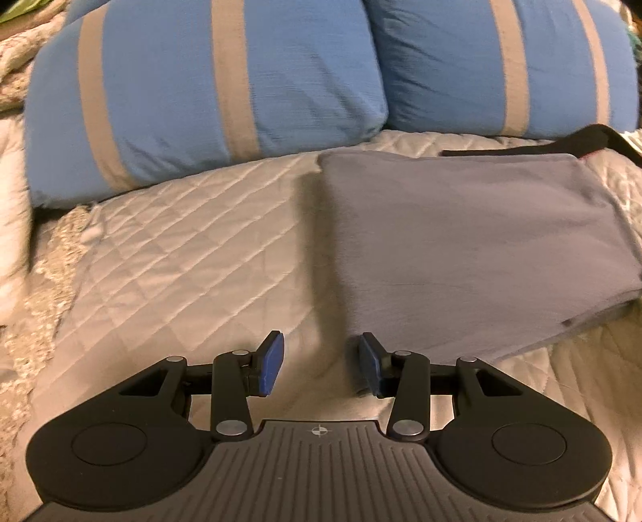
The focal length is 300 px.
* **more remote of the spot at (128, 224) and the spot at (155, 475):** spot at (128, 224)
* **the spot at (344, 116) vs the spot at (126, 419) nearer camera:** spot at (126, 419)
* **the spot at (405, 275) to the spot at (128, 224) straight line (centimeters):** 35.9
